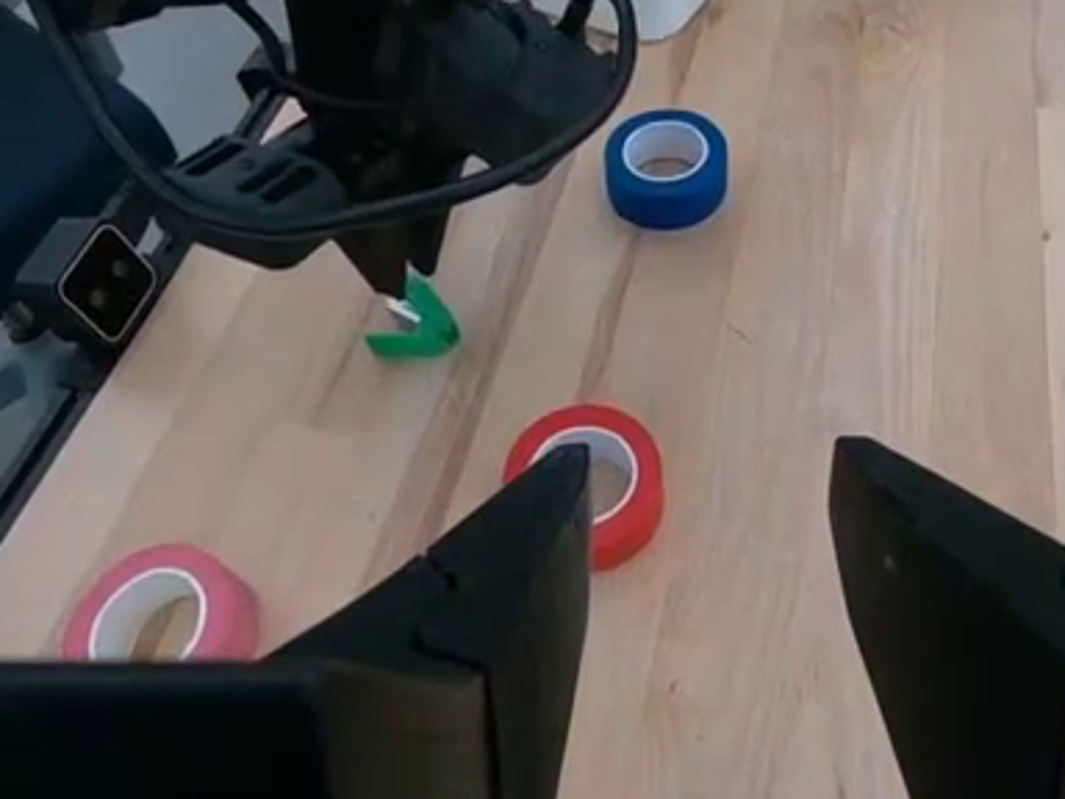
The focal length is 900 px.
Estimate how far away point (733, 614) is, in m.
0.330
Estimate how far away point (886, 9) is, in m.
0.530
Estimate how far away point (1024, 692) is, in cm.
6.4
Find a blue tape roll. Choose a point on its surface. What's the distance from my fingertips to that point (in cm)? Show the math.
Where the fingertips would meet: at (708, 476), depth ≈ 10.9 cm
Blue tape roll: at (664, 203), depth ≈ 43.0 cm
Forward = object depth − fingertip depth = 43.0 − 10.9 = 32.1 cm
Right of the fingertips ≈ 1.0 cm
Down from the fingertips ≈ -7.6 cm
Total distance = √(forward² + right² + down²) = √(32.1² + 1.0² + (-7.6)²) = 33.0 cm
